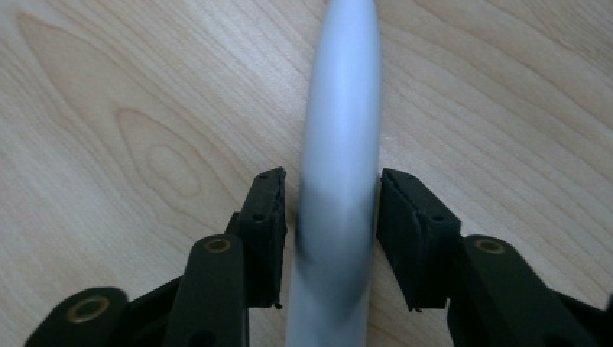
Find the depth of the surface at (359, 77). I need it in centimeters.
10.4cm

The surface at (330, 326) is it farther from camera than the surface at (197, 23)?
no

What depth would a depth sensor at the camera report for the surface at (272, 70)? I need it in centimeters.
11.7cm

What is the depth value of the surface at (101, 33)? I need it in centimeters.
12.1cm

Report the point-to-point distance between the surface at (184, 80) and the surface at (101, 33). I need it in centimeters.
3.8cm

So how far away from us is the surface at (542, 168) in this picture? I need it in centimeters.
11.2cm

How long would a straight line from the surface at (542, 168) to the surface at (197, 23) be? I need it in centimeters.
13.8cm

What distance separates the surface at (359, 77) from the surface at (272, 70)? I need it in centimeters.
3.4cm

